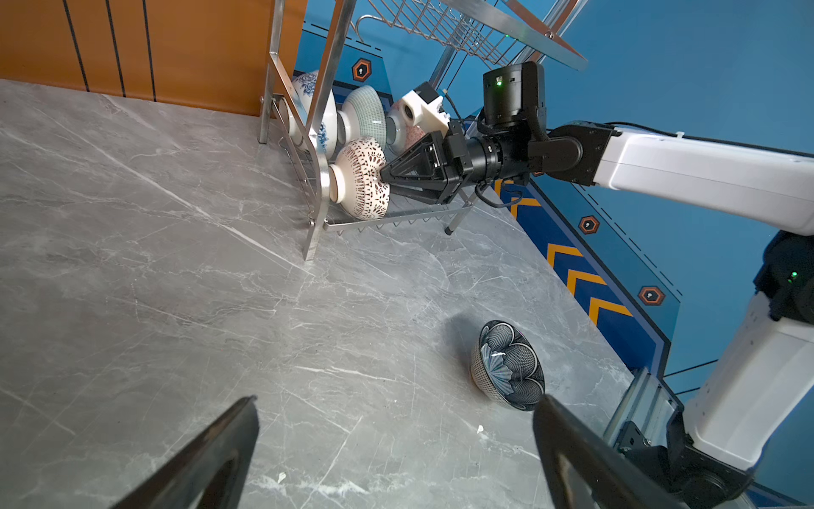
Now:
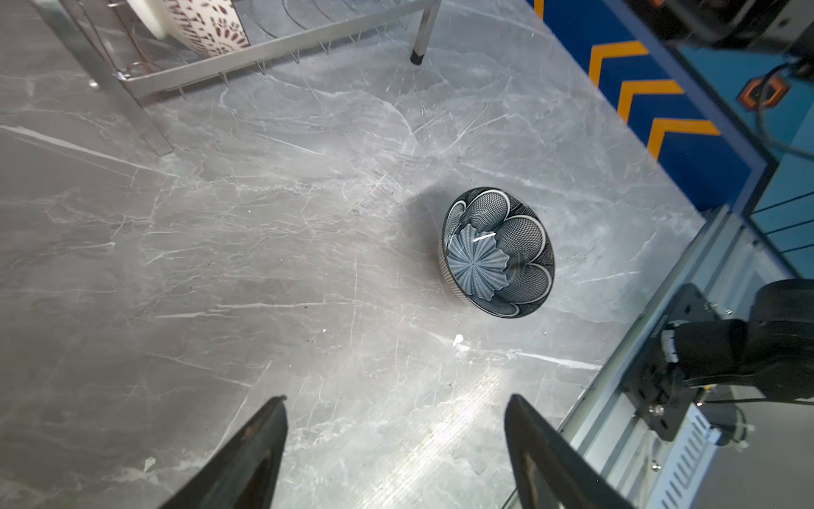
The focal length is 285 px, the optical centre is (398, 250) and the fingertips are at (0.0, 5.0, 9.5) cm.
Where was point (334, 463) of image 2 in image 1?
out of view
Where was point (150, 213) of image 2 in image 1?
[297, 296]
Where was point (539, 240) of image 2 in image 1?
[533, 363]
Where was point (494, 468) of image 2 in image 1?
out of view
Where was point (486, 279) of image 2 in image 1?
[498, 385]
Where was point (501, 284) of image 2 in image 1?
[508, 391]
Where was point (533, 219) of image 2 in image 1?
[529, 347]
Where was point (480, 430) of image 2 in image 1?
[499, 507]
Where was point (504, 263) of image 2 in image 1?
[509, 376]
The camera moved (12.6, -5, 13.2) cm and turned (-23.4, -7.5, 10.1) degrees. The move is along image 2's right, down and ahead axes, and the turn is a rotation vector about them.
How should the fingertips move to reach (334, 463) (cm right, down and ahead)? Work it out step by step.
Same point in image 1: out of view, so can't triangulate
Estimated depth ~ 22.0 cm
Right of the camera ~ -4.9 cm
Down from the camera ~ 15.4 cm
From the fingertips = (right, down, depth) - fingertips = (-4.9, 15.4, 22.0) - (0.0, 5.0, 9.5) = (-4.9, 10.4, 12.5) cm
Between the fingers? no
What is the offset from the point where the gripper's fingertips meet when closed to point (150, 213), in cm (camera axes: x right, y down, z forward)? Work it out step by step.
Same point in image 1: (297, 296)
Lens distortion: small
Without the rotation = (297, 296) rotated by (23.4, 7.5, -10.1) degrees = (336, 192)
Shift in x = 336 - 150 = 186 px
Pixels from centre = 336 - 398 = -62 px
Depth = (focal length * move right - pixels from centre * move ahead) / shift = (285 * 12.6 - (-62) * 13.2) / 186 = (3591 - (-818.4)) / 186 = 4409.4 / 186 = 23.7 cm
Right of the camera ~ -20.6 cm
Down from the camera ~ -2.8 cm
From the fingertips = (right, down, depth) - fingertips = (-20.6, -2.8, 23.7) - (0.0, 5.0, 9.5) = (-20.6, -7.8, 14.2) cm
Between the fingers? no
